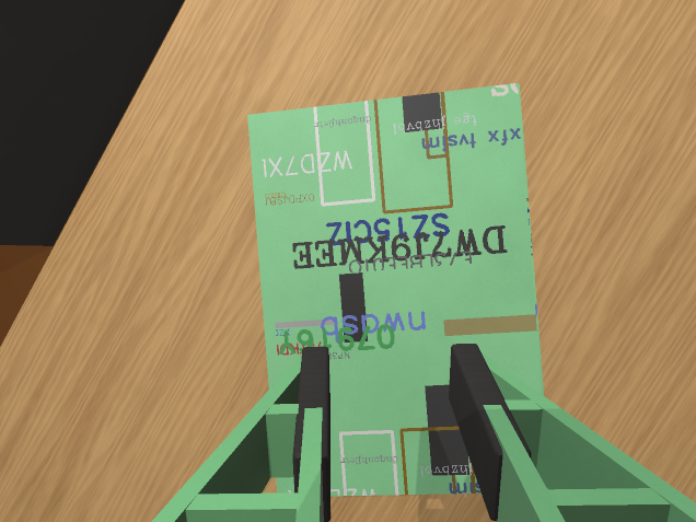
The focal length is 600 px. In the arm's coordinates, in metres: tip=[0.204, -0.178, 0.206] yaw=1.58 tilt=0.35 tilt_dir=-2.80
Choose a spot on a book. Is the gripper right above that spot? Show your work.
Book: pixel (396, 269)
Where the gripper would land: (399, 304)
Error right in the picture ≈ -0.001 m
Error up in the picture ≈ 0.015 m
Picture right, in the arm's axes = (cos(yaw), sin(yaw)) = (cos(1.58), sin(1.58)) = (-0.009, 1.000)
Picture up, in the arm's axes = (-sin(yaw), cos(yaw)) = (-1.000, -0.009)
Move = error right × picture right + error up × picture up = -0.001 × (-0.009, 1.000) + 0.015 × (-1.000, -0.009) = (-0.015, -0.001) m
New position = tip + move = (0.204, -0.178) + (-0.015, -0.001) = (0.189, -0.179) m
Length of the move = √((-0.015)² + (-0.001)²) = 0.015 m
Lined up (within 0.02 m)? 0.015 < 0.02, so yes
